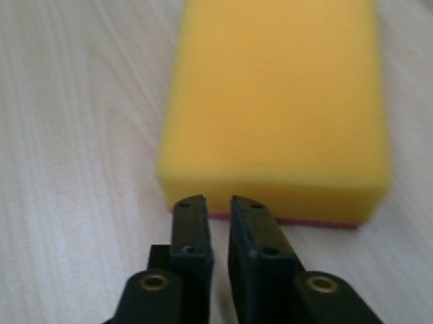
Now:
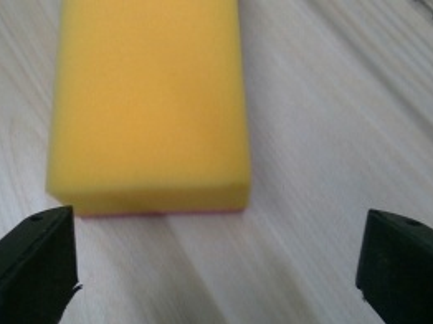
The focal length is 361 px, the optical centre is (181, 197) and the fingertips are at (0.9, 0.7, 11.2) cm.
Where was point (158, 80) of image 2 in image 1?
[284, 74]
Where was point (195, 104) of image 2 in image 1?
[326, 100]
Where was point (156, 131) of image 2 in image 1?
[280, 123]
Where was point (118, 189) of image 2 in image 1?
[232, 181]
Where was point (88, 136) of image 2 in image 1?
[203, 123]
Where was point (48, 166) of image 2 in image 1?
[157, 150]
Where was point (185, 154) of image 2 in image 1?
[313, 150]
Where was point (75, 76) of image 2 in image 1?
[192, 64]
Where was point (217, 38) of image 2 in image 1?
[351, 36]
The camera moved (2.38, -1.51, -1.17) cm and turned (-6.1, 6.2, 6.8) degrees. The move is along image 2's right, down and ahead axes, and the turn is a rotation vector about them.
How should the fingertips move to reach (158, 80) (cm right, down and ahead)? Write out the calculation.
Match in image 1: (284, 74)
Lens distortion: small
With the camera's turn undone = (284, 74) rotated by (6.1, -6.2, -6.8) degrees = (229, 23)
Parallax in x = 229 - 158 = 71 px
Pixels from centre = 229 - 181 = 48 px
Depth = (focal length * move right - pixels from centre * move ahead) / parallax = (361 * 2.38 - 48 * (-1.17)) / 71 = (859.18 - (-56.16)) / 71 = 915.34 / 71 = 12.9 cm
Right of the camera = (x - centre x) * depth / focal length = (158 - 181) * 12.9 / 361 = -0.8 cm
Down from the camera = (y - centre y) * depth / focal length = (80 - 197) * 12.9 / 361 = -4.2 cm
Offset = (right, down, depth) - fingertips = (-0.8, -4.2, 12.9) - (0.9, 0.7, 11.2) = (-1.7, -4.9, 1.7) cm
Between the fingers? no
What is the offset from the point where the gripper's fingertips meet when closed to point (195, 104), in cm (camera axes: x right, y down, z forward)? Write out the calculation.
Match in image 1: (326, 100)
Lens distortion: small
With the camera's turn undone = (326, 100) rotated by (6.1, -6.2, -6.8) degrees = (272, 47)
Parallax in x = 272 - 195 = 77 px
Pixels from centre = 272 - 181 = 91 px
Depth = (focal length * move right - pixels from centre * move ahead) / parallax = (361 * 2.38 - 91 * (-1.17)) / 77 = (859.18 - (-106.47)) / 77 = 965.65 / 77 = 12.5 cm
Right of the camera = (x - centre x) * depth / focal length = (195 - 181) * 12.5 / 361 = 0.5 cm
Down from the camera = (y - centre y) * depth / focal length = (104 - 197) * 12.5 / 361 = -3.2 cm
Offset = (right, down, depth) - fingertips = (0.5, -3.2, 12.5) - (0.9, 0.7, 11.2) = (-0.4, -3.9, 1.3) cm
Between the fingers? no
